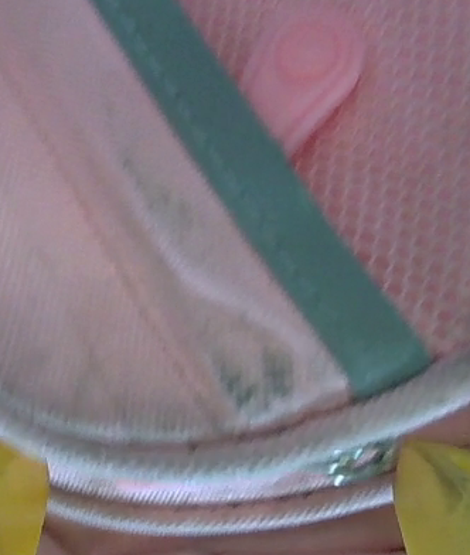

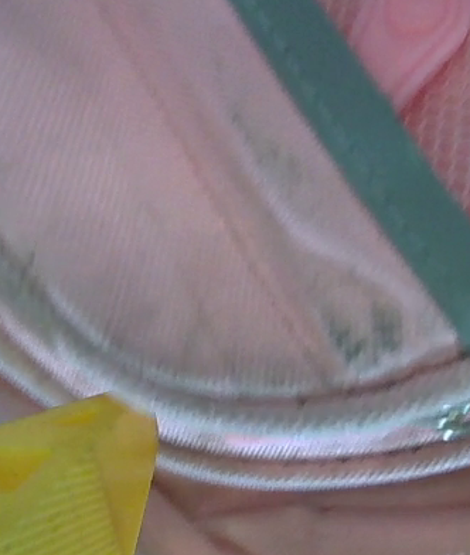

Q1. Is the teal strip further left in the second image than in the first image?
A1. No

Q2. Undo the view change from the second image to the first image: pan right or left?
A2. Left

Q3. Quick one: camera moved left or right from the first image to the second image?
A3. Left

